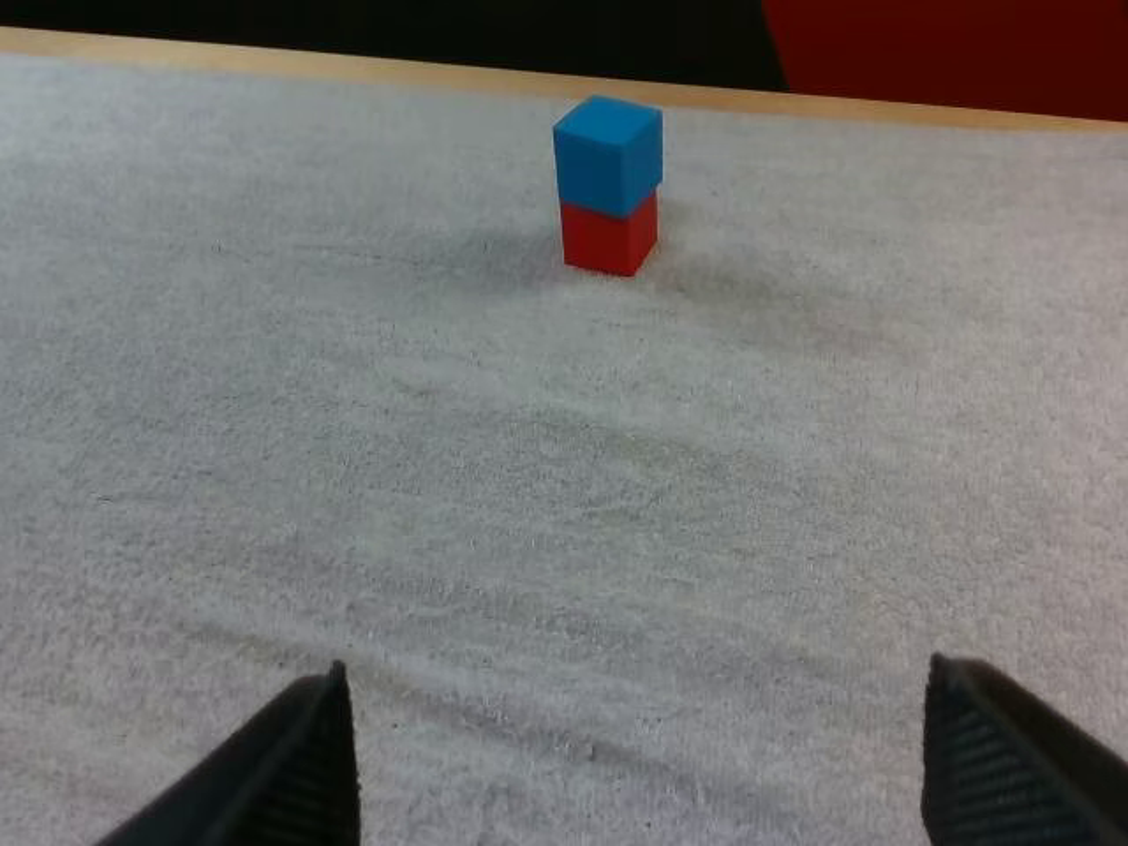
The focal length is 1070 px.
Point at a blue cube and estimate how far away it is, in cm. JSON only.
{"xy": [608, 140], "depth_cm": 51.3}
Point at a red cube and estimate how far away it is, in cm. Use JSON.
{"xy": [601, 242], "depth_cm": 55.4}
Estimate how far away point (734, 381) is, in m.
0.497
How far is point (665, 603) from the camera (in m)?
0.407
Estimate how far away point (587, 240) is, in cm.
55.8
